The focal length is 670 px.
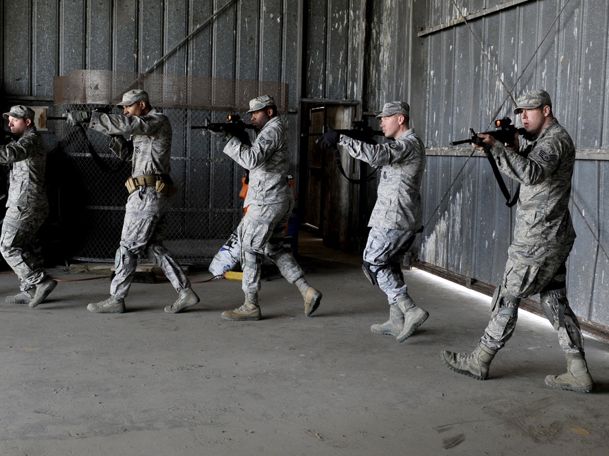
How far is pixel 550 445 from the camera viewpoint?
3605 mm

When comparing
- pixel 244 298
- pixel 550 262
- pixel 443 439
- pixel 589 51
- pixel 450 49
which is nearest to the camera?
pixel 443 439

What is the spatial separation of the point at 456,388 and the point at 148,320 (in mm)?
2850

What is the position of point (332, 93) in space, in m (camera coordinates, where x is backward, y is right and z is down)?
(-10.14, 0.43, -2.04)

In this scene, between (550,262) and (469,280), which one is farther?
(469,280)

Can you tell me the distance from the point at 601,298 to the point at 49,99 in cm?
732

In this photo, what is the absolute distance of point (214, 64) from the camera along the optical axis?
961 centimetres

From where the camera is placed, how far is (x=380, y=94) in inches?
392

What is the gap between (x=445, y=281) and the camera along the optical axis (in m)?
8.15

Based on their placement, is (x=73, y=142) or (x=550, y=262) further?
(x=73, y=142)

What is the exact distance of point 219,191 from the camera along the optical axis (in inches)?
378

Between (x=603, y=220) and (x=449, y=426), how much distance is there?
284 centimetres

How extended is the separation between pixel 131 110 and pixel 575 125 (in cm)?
402

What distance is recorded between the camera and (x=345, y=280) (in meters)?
8.18

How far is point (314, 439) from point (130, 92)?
150 inches

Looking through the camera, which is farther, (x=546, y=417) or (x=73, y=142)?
(x=73, y=142)

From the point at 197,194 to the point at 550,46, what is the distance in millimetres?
5164

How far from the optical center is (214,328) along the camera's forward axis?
5739 mm

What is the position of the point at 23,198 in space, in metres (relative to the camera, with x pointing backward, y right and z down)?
(-6.27, -2.65, -0.28)

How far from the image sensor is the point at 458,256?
796cm

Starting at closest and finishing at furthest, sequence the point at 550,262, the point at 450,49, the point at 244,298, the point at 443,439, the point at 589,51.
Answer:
the point at 443,439 → the point at 550,262 → the point at 589,51 → the point at 244,298 → the point at 450,49

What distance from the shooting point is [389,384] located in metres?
4.47

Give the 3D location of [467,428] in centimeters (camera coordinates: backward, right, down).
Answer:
(-378, 92, 113)
